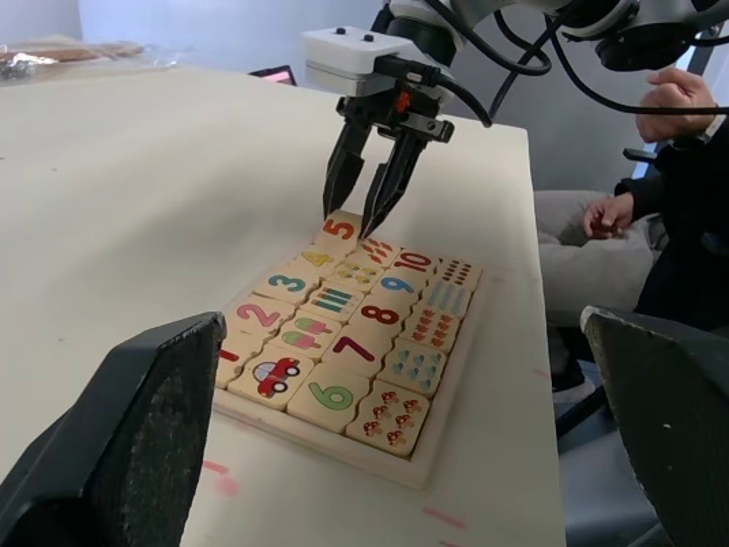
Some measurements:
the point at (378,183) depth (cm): 37.1
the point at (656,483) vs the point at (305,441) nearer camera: point at (656,483)
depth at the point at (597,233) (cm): 114.1
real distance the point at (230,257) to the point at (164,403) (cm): 27.4
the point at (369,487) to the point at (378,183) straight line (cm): 22.1
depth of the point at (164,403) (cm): 7.2
